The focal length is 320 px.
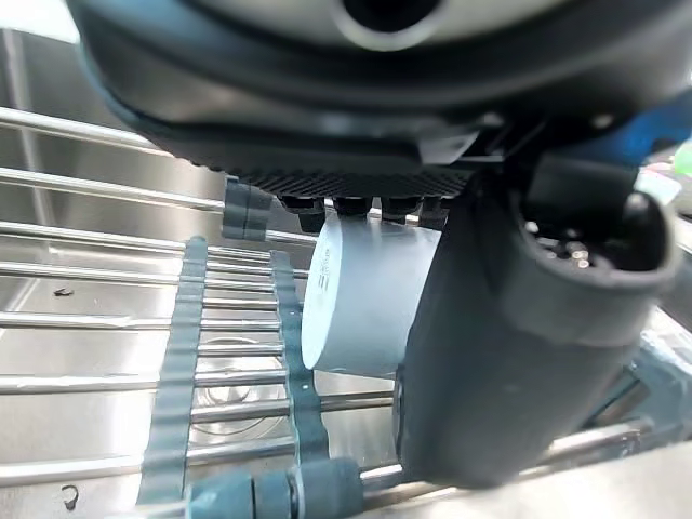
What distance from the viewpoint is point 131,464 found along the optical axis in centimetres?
11.6

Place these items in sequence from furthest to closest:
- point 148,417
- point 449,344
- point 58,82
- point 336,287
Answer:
point 58,82, point 148,417, point 336,287, point 449,344

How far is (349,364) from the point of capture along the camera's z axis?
0.101m

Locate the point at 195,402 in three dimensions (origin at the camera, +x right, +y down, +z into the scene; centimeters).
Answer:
(-6.6, 5.0, 12.7)

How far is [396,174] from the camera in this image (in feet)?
0.201

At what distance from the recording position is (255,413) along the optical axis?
0.132m

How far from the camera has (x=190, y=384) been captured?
116mm

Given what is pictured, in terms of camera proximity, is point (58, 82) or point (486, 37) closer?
point (486, 37)

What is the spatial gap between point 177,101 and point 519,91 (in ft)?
0.153

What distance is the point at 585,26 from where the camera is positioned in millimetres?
36

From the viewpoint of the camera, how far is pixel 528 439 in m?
0.063

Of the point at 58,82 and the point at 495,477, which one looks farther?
the point at 58,82

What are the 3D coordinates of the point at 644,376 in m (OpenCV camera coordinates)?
(0.132, 0.047, 0.150)

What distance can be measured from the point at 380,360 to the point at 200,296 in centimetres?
10.4

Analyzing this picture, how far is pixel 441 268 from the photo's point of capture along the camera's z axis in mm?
62

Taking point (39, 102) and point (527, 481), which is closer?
point (527, 481)

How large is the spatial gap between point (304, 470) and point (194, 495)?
0.089ft

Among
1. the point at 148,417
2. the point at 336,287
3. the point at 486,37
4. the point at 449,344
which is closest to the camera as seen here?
the point at 486,37

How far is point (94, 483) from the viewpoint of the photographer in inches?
4.56

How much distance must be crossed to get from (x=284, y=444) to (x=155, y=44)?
13.3 centimetres

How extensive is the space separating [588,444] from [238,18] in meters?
0.156

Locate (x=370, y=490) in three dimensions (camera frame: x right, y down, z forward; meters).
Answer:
(0.002, 0.059, 0.088)

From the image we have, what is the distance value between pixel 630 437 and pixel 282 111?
0.166m
